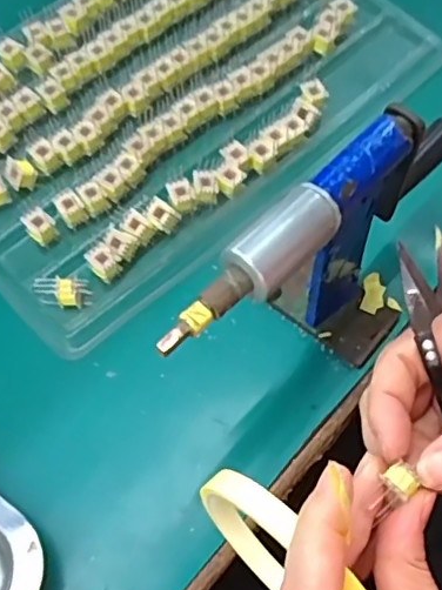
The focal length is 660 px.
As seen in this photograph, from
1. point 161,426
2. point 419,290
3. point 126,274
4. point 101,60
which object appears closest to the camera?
point 419,290

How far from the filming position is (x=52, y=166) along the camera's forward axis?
0.424 m

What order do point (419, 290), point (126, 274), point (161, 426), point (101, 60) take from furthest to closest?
point (101, 60), point (126, 274), point (161, 426), point (419, 290)

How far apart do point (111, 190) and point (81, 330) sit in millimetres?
88

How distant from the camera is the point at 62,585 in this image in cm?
31.1

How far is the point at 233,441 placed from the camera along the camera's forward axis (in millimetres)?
345

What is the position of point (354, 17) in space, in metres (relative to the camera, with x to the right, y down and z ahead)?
(0.091, -0.182, 0.481)

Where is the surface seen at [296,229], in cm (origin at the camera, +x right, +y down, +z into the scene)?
(2.9, -2.3, 25.9)

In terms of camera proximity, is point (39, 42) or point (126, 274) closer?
point (126, 274)

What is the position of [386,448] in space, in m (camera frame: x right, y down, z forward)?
(0.059, 0.055, 0.226)

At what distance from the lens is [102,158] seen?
17.54 inches

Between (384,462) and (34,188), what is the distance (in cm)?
29.0

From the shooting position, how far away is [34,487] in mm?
343

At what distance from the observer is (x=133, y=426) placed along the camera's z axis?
35.4 centimetres

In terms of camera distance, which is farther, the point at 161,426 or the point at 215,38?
the point at 215,38

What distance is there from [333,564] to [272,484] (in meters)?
0.156

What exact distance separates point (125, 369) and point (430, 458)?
0.194 metres

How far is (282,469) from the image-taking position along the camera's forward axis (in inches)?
13.39

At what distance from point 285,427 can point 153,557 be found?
9.7 cm

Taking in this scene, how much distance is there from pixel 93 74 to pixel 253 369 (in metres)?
0.224

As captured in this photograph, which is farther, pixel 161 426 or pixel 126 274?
pixel 126 274

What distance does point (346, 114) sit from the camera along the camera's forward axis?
1.445ft

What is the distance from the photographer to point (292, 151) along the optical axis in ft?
1.413
